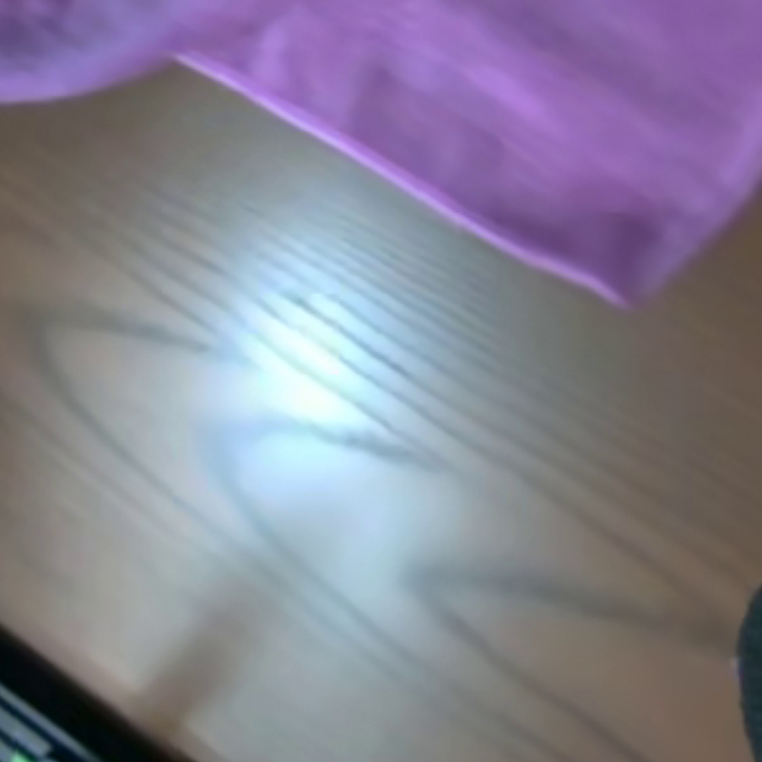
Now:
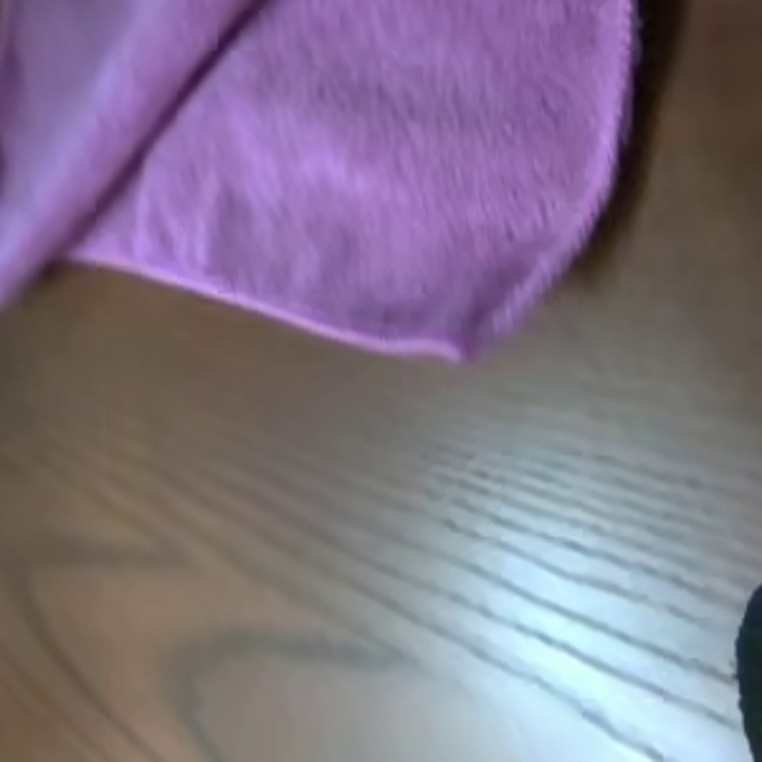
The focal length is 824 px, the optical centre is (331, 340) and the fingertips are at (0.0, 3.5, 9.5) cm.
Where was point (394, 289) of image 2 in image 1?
[530, 205]
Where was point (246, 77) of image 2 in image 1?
out of view
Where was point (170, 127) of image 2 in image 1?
out of view
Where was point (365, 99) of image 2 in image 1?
[550, 38]
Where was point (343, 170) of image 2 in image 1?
[511, 90]
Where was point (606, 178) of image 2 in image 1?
[747, 191]
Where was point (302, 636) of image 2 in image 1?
[358, 437]
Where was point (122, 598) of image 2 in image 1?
[161, 369]
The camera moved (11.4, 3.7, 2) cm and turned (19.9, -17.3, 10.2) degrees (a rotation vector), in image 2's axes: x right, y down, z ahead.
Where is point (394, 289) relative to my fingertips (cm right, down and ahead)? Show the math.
Same point in image 1: (530, 205)
Lens distortion: small
With the camera's turn undone = (530, 205) rotated by (-19.9, 17.3, -10.2) degrees = (818, 434)
Parallax in x = 818 - 394 = 424 px
Pixels from centre = 818 - 331 = 487 px
Depth = (focal length · move right - pixels from centre · move ahead) / parallax = (824 · 11.4 - 487 · 2) / 424 = (9393.6 - 974) / 424 = 8419.6 / 424 = 19.9 cm
Right of the camera = (x - centre x) · depth / focal length = (394 - 331) · 19.9 / 824 = 1.5 cm
Down from the camera = (y - centre y) · depth / focal length = (289 - 340) · 19.9 / 824 = -1.2 cm
From the fingertips = (right, down, depth) - fingertips = (1.5, -1.2, 19.9) - (0.0, 3.5, 9.5) = (1.5, -4.7, 10.4) cm
Would the fingertips close on that exact spot? no
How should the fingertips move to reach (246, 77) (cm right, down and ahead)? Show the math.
Same point in image 1: out of view, so can't triangulate
Depth by eye ≈ 22.2 cm
Right of the camera = (x - centre x) · depth / focal length = (246 - 331) · 22.2 / 824 = -2.3 cm
Down from the camera = (y - centre y) · depth / focal length = (77 - 340) · 22.2 / 824 = -7.1 cm
From the fingertips = (right, down, depth) - fingertips = (-2.3, -7.1, 22.2) - (0.0, 3.5, 9.5) = (-2.3, -10.6, 12.7) cm
Would the fingertips close on that exact spot? no
